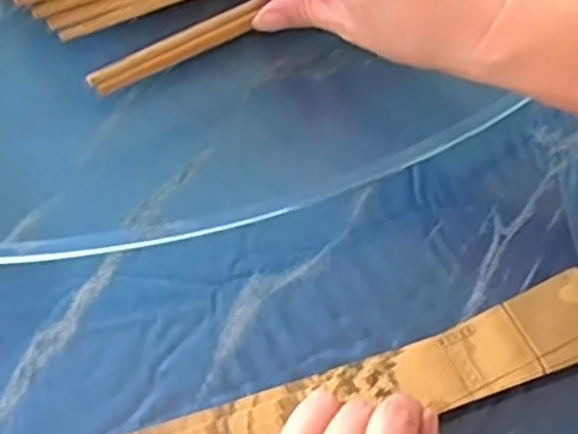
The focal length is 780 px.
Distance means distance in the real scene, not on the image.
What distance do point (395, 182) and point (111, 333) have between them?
16.6cm

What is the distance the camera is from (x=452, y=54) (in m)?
0.357

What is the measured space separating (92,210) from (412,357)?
18.0cm

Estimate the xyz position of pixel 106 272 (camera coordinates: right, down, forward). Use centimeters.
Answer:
(-9.2, 2.8, 39.5)

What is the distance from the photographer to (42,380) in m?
0.363

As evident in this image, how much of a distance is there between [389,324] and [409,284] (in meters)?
0.025

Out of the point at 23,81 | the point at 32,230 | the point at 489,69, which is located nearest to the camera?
the point at 489,69

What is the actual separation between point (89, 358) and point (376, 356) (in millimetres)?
137

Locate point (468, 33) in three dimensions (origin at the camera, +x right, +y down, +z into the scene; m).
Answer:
(0.078, -0.079, 0.350)

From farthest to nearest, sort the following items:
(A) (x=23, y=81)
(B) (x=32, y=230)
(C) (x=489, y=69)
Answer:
1. (A) (x=23, y=81)
2. (B) (x=32, y=230)
3. (C) (x=489, y=69)

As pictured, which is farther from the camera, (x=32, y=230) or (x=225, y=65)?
(x=225, y=65)

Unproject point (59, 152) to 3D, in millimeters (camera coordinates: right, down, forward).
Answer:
(-125, -35, 427)

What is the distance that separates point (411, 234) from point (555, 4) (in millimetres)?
129

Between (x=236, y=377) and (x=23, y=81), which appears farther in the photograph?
(x=23, y=81)

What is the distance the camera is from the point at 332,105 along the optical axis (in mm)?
448

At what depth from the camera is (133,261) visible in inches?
15.77

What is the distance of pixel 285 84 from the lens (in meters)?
0.451

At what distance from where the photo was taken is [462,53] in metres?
0.355

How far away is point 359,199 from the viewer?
1.353 feet

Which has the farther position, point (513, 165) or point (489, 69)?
point (513, 165)

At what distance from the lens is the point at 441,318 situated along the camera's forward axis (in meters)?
0.382

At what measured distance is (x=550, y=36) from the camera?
0.337m

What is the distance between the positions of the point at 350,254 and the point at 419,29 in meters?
0.114
